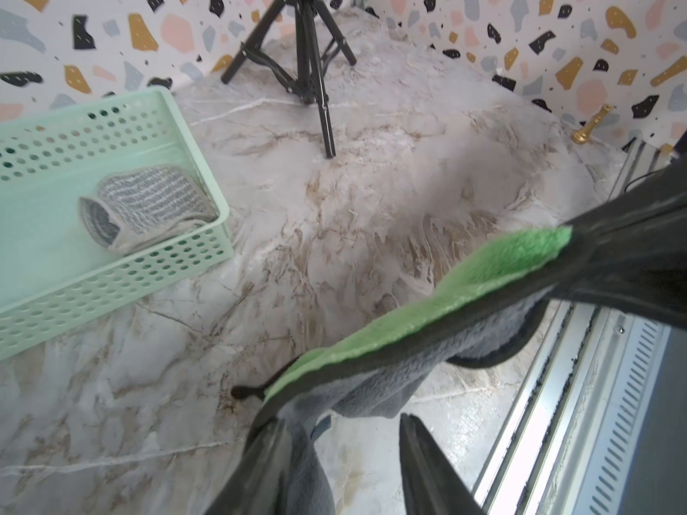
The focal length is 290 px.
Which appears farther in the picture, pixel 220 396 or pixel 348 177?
pixel 348 177

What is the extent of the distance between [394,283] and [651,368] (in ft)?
1.132

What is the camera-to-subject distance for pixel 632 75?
21.57 inches

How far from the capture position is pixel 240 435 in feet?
0.956

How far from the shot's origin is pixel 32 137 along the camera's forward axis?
0.374 m

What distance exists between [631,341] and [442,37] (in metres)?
0.708

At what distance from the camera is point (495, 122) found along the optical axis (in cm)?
58.0

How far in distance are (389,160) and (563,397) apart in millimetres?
399

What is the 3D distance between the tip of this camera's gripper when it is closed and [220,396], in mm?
266

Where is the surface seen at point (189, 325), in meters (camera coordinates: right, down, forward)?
(-0.182, 0.075, 0.339)

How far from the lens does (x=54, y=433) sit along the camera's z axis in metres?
0.278

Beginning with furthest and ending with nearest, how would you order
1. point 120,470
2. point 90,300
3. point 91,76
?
point 91,76, point 90,300, point 120,470

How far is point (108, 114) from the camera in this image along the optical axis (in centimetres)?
39.8

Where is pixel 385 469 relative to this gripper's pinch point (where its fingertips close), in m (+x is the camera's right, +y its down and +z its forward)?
(0.042, 0.150, 0.195)

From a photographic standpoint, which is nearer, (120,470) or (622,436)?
(120,470)

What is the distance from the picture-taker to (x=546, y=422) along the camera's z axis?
324 millimetres

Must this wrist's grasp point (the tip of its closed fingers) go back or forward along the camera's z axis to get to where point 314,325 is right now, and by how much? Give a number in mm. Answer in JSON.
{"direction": "forward", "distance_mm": 260}

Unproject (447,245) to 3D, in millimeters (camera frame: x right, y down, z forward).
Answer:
(154, -16, 429)

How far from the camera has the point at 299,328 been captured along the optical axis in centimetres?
35.0

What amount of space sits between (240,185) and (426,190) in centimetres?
29.6

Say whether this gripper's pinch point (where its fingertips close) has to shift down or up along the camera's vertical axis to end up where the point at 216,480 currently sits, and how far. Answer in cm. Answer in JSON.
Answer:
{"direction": "down", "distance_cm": 14.7}

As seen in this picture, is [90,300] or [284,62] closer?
[90,300]

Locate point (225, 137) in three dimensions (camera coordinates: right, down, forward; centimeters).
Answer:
(-19.7, -18.7, 49.1)

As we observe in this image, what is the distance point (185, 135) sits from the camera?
37.0 centimetres

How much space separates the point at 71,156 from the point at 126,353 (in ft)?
0.928

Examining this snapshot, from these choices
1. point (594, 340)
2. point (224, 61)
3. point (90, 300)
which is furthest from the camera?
point (224, 61)

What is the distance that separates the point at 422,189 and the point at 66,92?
0.561 m
